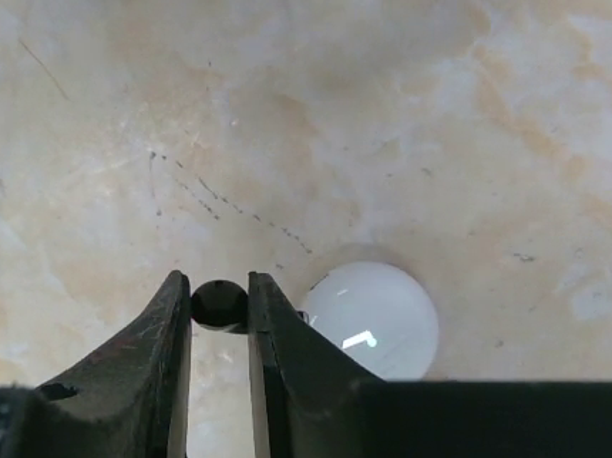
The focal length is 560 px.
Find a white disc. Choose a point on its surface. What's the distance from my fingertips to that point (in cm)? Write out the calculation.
Where the fingertips would meet: pixel (226, 282), depth ≈ 14.9 cm
White disc: pixel (369, 307), depth ≈ 18.7 cm
Ahead = object depth - fingertip depth = 18.7 - 14.9 = 3.8 cm
Right of the fingertips ≈ 4.7 cm
Down from the fingertips ≈ 1.4 cm
Total distance = sqrt(ahead^2 + right^2 + down^2) = sqrt(3.8^2 + 4.7^2 + 1.4^2) = 6.2 cm
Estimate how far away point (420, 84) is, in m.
0.195
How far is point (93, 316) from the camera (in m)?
0.213
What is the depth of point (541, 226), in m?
0.200
